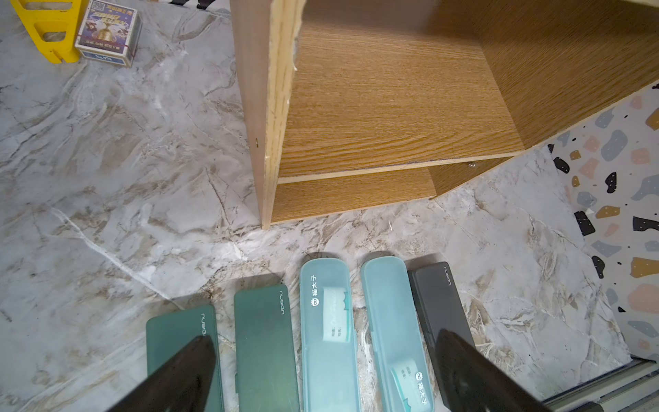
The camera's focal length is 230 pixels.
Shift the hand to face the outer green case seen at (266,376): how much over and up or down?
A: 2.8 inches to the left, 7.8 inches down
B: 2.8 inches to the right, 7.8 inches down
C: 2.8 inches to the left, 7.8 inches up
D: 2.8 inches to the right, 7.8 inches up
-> A
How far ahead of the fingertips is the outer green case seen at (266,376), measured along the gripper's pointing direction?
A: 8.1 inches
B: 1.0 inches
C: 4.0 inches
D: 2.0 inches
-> C
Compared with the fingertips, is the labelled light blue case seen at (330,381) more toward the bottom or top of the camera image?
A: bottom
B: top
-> A
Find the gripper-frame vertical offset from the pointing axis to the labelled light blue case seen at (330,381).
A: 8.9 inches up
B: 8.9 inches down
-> B
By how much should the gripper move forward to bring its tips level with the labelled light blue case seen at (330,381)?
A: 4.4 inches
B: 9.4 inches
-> A
